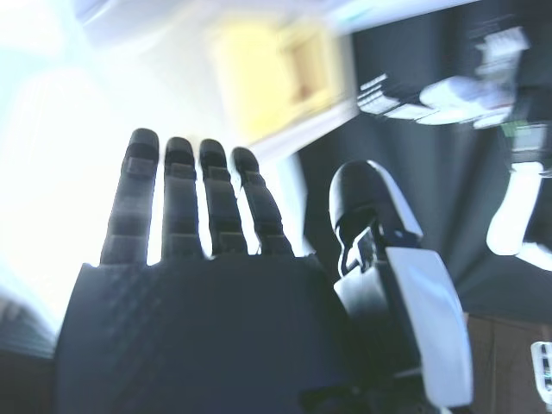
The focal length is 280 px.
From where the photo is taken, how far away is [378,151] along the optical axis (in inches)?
37.90
